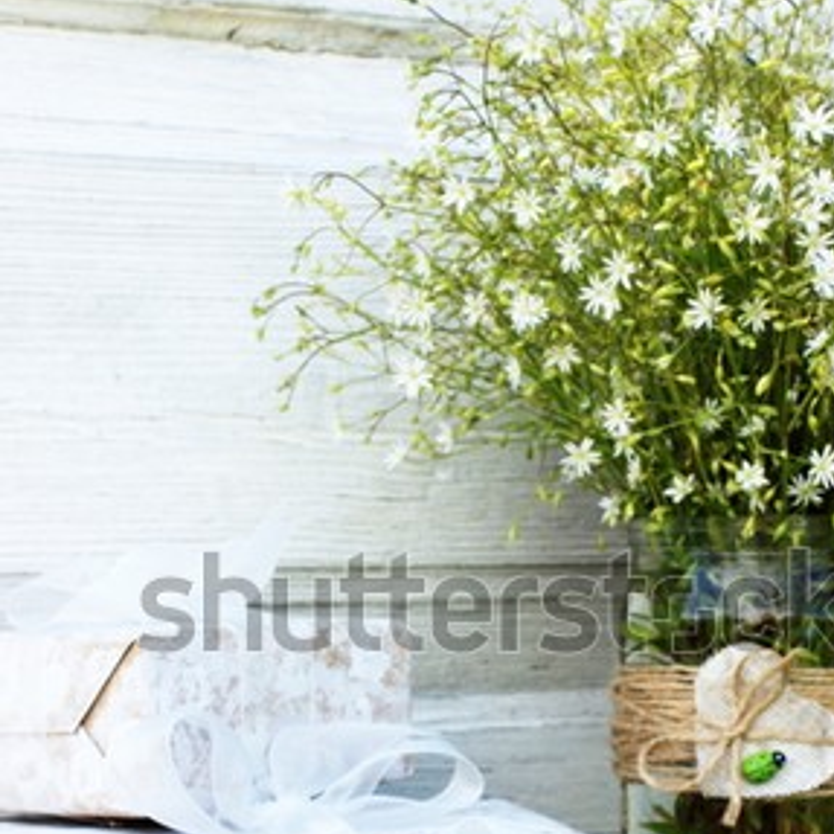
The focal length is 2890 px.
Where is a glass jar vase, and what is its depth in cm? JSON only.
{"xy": [794, 690], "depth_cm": 95.0}
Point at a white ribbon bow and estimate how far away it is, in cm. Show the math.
Pixel: (283, 780)
Endpoints: (117, 774), (483, 786)
Size in pixels = sqrt((483 - 117)^2 + (786 - 774)^2) = 366 px
Physical size: about 11.4 cm
Depth = focal length * physical size / size in pixels = 2890 * 11.4 / 366 = 90.0 cm
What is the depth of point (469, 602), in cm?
110.1
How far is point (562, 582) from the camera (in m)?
1.116
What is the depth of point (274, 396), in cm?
107.2
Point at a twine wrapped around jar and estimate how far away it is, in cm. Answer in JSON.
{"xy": [687, 736], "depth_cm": 95.5}
